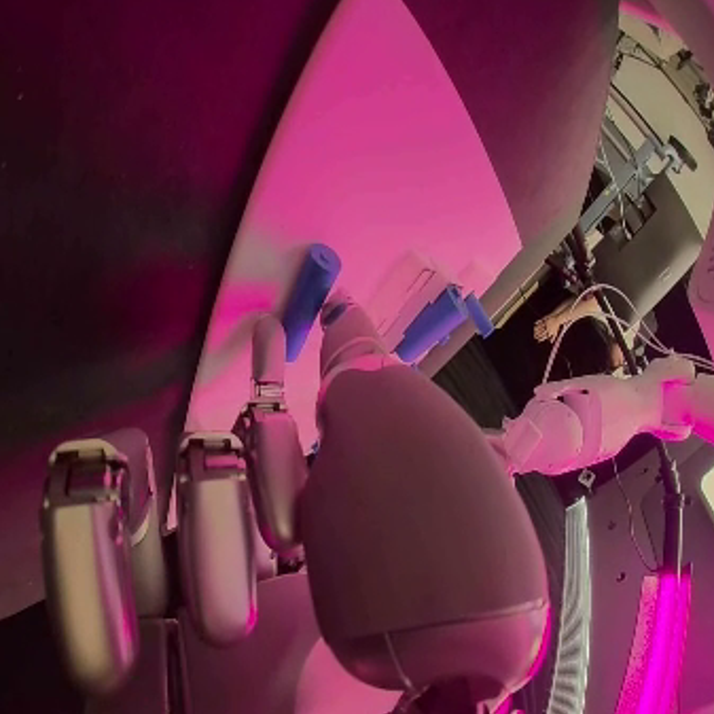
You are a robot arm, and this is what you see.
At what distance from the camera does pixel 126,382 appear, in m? ~0.095 meters
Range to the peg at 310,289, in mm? ~114 millimeters
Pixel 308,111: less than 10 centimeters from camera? Yes
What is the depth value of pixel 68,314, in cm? ~6.0 centimeters
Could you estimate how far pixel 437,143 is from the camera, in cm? ~11.4 centimeters
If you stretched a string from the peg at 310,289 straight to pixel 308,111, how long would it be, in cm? ~5.6 centimeters
